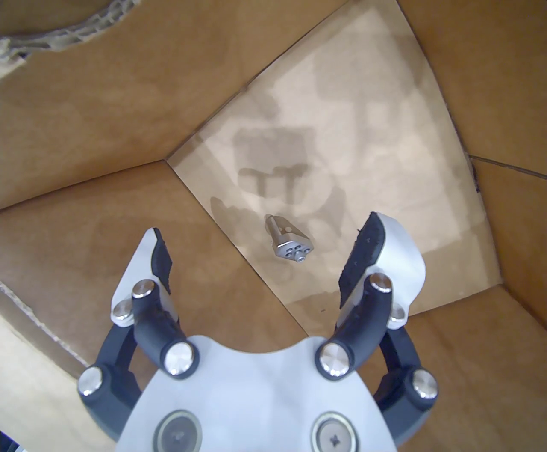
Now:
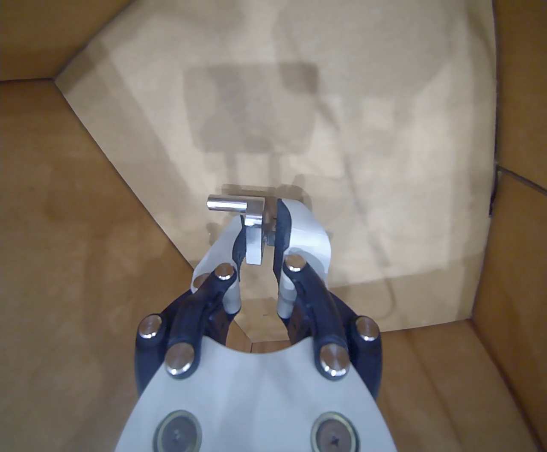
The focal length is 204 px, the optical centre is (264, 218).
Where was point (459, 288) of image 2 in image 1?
[479, 255]
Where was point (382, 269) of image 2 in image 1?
hidden
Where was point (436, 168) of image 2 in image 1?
[423, 166]
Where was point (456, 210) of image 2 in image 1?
[449, 192]
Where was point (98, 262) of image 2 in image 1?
[209, 269]
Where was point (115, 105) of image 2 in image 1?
[207, 169]
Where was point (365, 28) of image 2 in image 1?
[352, 98]
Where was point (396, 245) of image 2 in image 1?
[413, 227]
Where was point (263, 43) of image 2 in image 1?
[294, 119]
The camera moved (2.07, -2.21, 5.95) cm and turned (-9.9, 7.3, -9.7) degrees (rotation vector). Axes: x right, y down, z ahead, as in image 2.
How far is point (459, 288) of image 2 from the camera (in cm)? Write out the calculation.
Match in image 1: (479, 255)
Lens distortion: too large to triangulate
Depth by eye ≈ 15.4 cm
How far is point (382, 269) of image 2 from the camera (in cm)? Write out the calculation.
Match in image 1: hidden, so can't triangulate
Depth by eye ≈ 15.3 cm
